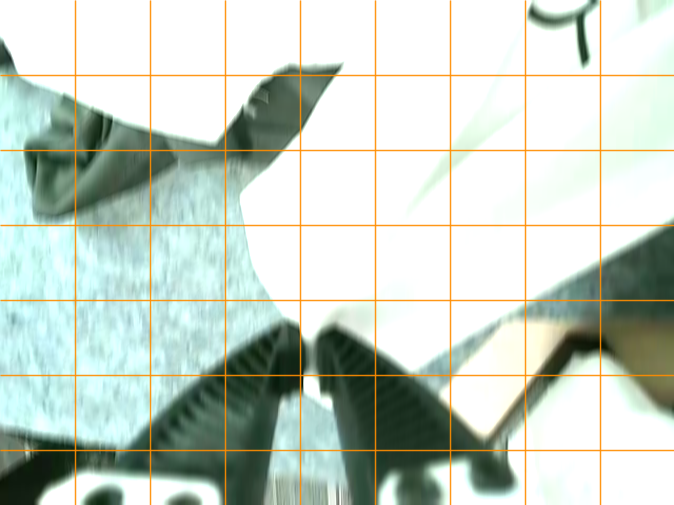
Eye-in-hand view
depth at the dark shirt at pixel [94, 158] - 21 cm.
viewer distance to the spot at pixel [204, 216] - 22 cm.
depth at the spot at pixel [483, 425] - 20 cm.
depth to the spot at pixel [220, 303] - 23 cm.
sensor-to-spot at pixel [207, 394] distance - 10 cm.
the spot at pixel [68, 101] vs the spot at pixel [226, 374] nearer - The spot at pixel [226, 374].
